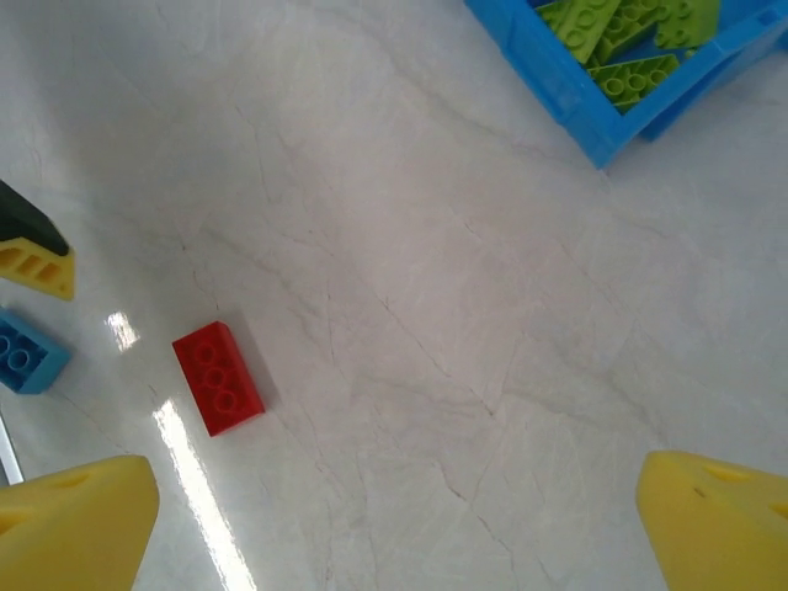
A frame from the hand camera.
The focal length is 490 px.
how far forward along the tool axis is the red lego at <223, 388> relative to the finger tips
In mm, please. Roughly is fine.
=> approximately 172 millimetres
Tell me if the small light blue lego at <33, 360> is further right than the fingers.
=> no
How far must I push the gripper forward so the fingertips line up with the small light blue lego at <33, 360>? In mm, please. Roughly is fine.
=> approximately 184 millimetres
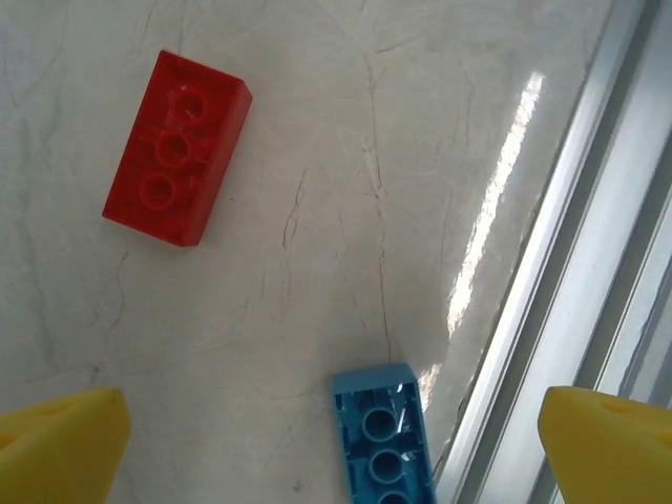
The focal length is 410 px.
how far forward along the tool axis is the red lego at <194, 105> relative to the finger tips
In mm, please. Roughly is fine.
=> approximately 89 millimetres
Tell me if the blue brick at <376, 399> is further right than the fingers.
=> yes
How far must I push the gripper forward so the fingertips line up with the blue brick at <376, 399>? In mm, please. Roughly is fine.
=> approximately 43 millimetres
